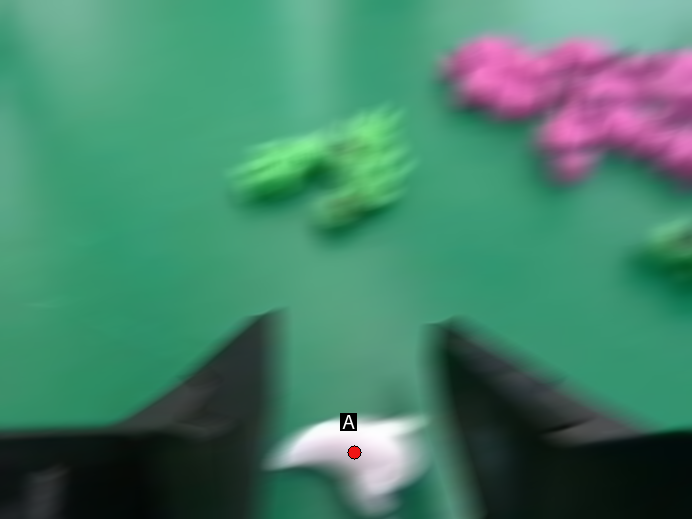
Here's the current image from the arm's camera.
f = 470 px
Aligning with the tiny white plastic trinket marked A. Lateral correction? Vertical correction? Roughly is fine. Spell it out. left zero centimetres; down three centimetres
